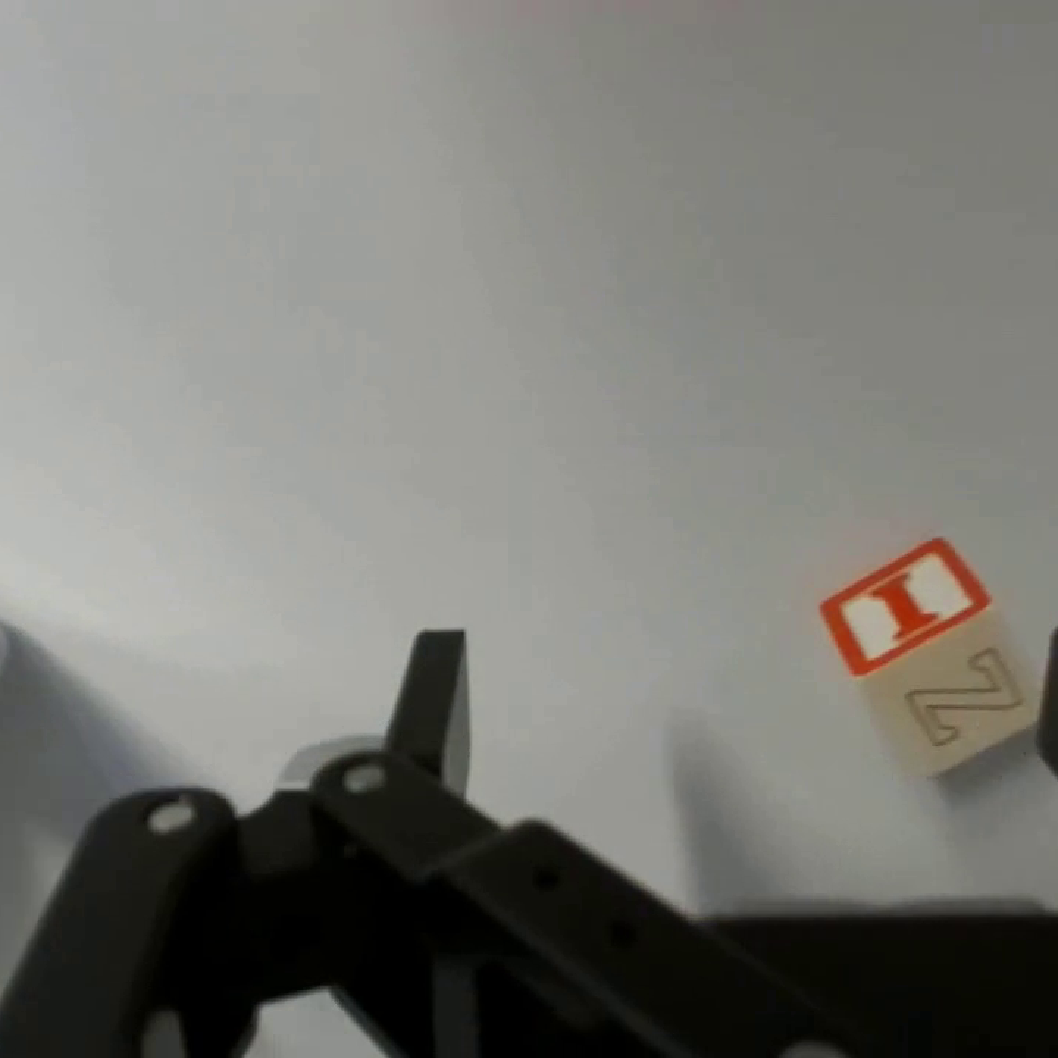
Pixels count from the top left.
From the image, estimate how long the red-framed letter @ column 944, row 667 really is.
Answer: approx. 4.3 cm
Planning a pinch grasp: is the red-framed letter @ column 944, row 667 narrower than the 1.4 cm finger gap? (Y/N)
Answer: N
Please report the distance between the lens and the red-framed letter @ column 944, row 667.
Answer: approx. 21.2 cm
